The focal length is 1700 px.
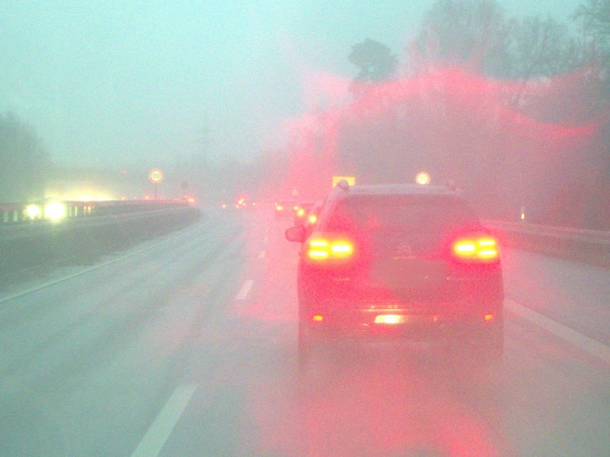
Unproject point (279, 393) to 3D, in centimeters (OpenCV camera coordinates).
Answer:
(-20, 132, 1366)

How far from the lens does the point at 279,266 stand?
13.7 meters

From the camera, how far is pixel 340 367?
536 inches

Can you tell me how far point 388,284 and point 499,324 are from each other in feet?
3.19

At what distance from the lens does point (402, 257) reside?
1354cm

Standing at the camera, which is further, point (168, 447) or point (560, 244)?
point (560, 244)

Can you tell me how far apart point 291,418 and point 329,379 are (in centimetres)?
44

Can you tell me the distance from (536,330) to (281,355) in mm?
2065

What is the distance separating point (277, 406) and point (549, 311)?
7.55ft

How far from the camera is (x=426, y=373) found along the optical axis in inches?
531

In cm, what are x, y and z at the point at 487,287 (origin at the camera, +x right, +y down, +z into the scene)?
(146, 47, 1353)

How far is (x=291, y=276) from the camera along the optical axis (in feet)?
44.7

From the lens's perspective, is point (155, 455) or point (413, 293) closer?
point (155, 455)

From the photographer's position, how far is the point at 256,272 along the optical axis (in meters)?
13.8

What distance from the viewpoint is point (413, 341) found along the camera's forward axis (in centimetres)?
1351

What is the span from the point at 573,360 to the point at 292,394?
227 cm

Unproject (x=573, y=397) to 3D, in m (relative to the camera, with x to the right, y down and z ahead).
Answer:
(2.14, 1.34, 13.53)

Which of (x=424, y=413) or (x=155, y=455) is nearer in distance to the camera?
(x=155, y=455)

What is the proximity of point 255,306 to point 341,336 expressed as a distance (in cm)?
73

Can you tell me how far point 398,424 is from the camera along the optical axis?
13.6 metres

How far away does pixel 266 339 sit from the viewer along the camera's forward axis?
13673mm
